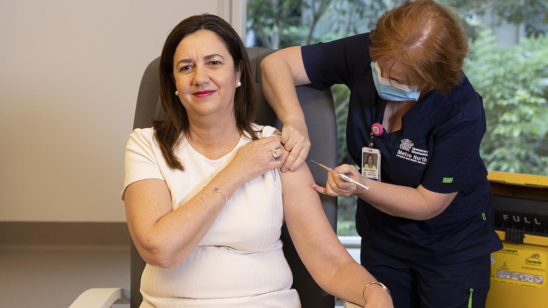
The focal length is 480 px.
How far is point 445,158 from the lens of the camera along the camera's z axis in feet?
4.88

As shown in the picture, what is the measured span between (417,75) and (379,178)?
403 millimetres

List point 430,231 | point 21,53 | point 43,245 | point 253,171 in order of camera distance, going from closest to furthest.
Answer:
point 253,171 → point 430,231 → point 21,53 → point 43,245

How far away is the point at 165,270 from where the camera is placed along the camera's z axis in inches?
54.0

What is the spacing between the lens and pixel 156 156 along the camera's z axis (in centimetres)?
142

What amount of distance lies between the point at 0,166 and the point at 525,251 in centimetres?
274

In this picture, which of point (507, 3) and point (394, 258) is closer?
point (394, 258)

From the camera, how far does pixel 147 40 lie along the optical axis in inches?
106

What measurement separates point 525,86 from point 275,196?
2.28m

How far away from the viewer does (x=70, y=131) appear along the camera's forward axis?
2.76 metres

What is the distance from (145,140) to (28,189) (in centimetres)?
173

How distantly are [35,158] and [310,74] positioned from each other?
190 cm

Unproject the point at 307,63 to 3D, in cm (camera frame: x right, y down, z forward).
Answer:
(12, -31, 167)

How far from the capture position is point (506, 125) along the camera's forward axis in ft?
10.00

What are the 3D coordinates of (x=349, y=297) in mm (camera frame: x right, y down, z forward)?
(209, 399, 1344)

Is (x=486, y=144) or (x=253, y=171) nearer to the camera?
(x=253, y=171)

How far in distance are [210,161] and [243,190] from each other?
134 mm

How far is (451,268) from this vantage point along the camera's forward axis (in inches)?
64.2

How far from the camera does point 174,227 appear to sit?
1.23 m

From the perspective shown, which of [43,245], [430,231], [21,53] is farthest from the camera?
[43,245]

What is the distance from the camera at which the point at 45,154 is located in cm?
279

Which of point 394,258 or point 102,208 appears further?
point 102,208

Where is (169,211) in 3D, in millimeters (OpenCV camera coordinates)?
(-287, 159, 1327)
